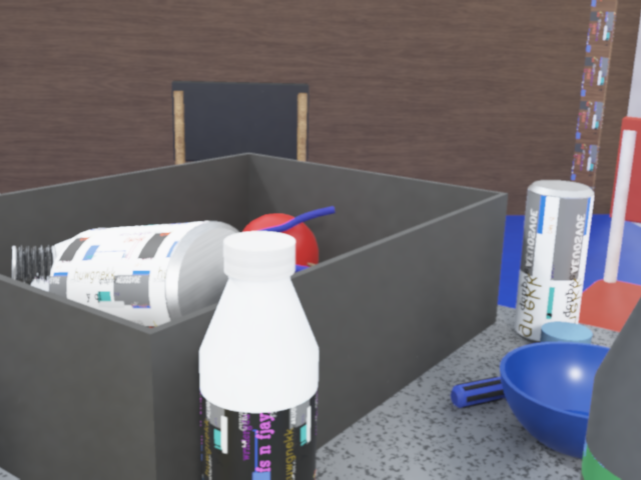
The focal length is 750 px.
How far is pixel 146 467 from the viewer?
357mm

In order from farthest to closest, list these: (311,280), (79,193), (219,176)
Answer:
(219,176) → (79,193) → (311,280)

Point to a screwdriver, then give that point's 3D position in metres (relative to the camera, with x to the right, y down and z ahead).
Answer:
(477, 392), at (0.109, 0.106, 0.516)

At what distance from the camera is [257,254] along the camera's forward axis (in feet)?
1.00

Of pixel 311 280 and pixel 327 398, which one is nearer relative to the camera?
pixel 311 280

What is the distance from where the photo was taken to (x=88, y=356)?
36.6 cm

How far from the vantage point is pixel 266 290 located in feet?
1.02

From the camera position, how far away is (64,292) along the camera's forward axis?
44.3 centimetres

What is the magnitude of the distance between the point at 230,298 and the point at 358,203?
1.417 ft

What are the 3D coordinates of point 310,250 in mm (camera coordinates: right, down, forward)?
(-9, 10, 692)

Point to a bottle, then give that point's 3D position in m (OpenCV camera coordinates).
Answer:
(258, 369), at (-0.025, 0.053, 0.307)

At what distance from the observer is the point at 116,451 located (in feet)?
1.21

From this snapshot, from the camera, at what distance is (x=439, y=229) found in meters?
0.55

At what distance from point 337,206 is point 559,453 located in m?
0.36

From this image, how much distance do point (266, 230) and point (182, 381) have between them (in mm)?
324

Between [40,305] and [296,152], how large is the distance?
6.707 feet

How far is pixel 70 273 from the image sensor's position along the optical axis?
0.44m

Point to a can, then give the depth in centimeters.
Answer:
[552, 255], 60.3 centimeters

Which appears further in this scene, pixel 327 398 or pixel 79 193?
pixel 79 193

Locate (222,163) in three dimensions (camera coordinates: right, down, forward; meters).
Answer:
(-0.101, -0.079, 0.778)
